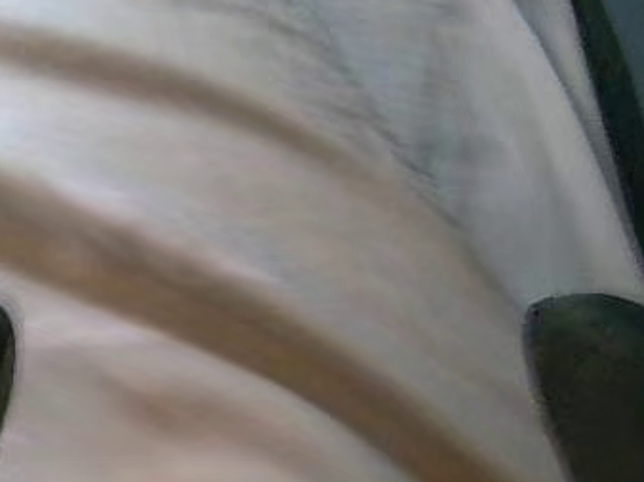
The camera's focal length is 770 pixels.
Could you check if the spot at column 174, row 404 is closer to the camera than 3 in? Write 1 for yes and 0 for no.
0
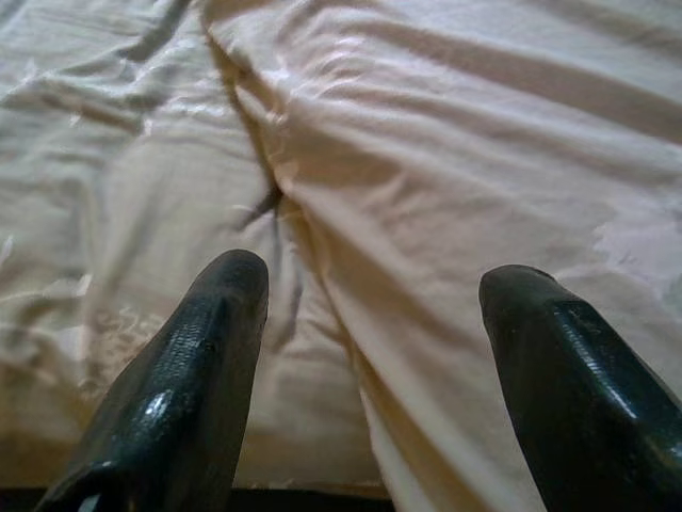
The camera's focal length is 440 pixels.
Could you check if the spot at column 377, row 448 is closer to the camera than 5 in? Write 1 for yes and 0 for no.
0
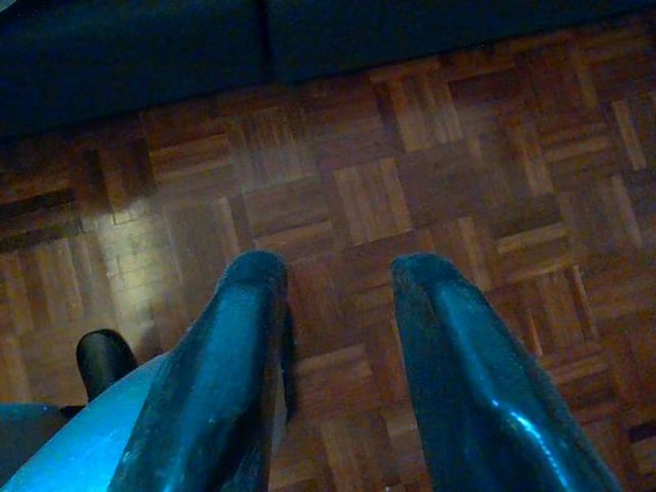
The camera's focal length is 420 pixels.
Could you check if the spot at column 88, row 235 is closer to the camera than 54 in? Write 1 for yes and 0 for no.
1
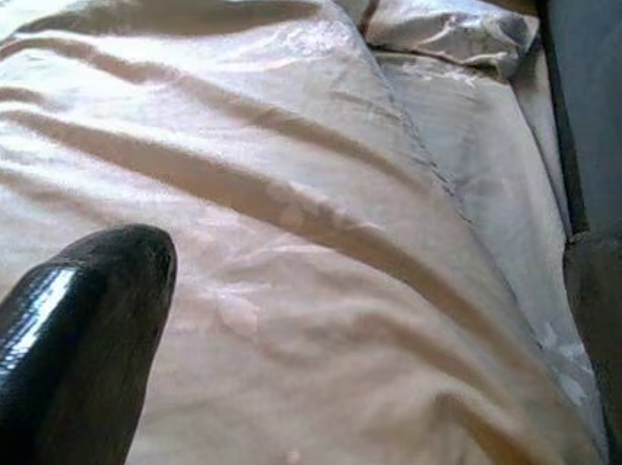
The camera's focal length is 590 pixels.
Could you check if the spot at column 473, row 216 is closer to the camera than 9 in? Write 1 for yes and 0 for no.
0
